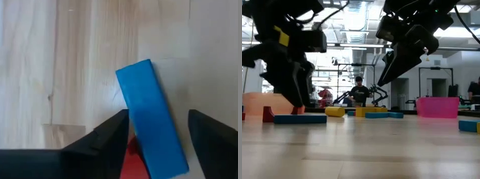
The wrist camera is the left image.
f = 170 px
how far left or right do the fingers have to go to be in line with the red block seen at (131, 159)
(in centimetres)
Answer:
2.0 centimetres left
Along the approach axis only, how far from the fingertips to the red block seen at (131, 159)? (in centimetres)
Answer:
0.6 centimetres
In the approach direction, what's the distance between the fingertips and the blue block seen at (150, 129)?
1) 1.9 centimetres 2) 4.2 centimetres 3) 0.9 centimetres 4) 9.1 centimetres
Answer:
3) 0.9 centimetres
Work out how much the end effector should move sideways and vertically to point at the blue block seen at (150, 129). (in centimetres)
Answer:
0.5 centimetres left, 1.4 centimetres down
